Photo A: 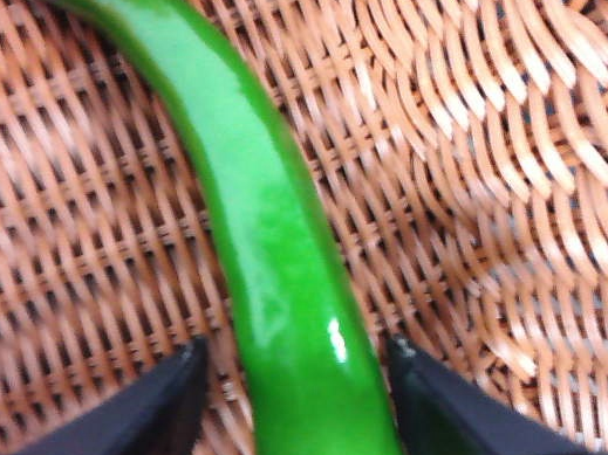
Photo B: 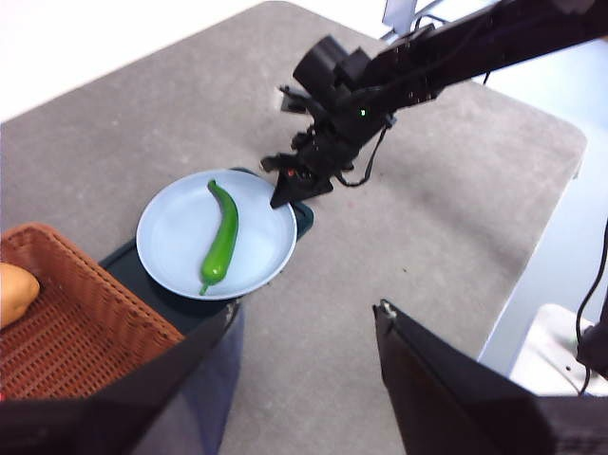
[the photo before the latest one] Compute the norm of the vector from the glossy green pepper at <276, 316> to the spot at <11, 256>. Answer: 0.075 meters
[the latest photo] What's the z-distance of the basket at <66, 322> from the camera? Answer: 0.480 meters
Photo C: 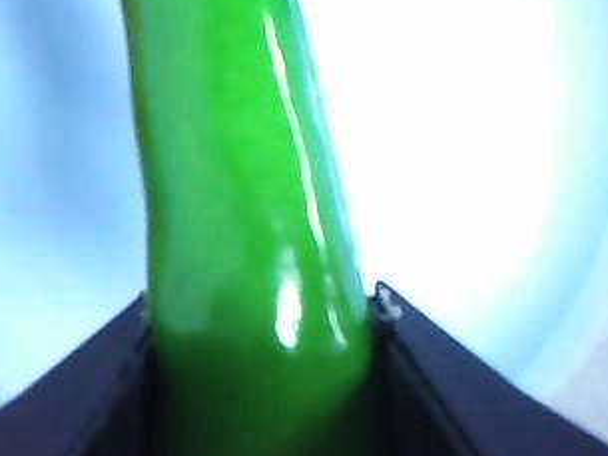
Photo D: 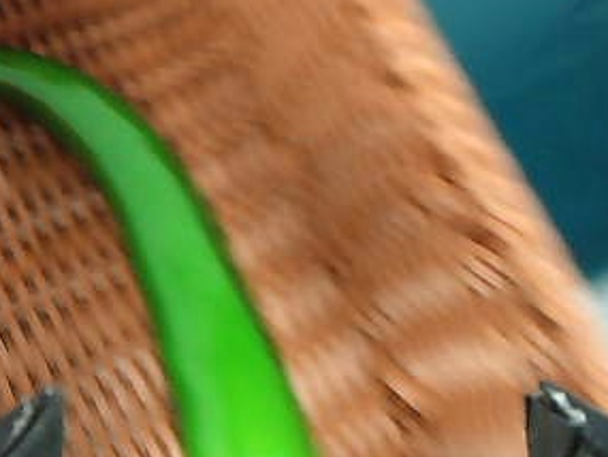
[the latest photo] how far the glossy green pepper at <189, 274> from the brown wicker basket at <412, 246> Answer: 0.058 meters
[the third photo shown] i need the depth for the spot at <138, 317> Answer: 0.116 meters
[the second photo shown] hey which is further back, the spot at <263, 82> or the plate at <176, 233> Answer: the spot at <263, 82>
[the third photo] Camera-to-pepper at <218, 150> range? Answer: 0.107 meters
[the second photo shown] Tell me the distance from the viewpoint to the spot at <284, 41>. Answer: 0.941 meters
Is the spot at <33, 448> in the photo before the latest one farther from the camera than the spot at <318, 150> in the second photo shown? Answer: no
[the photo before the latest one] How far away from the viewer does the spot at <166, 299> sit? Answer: 0.108 meters
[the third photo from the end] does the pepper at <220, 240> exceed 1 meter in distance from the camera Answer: no
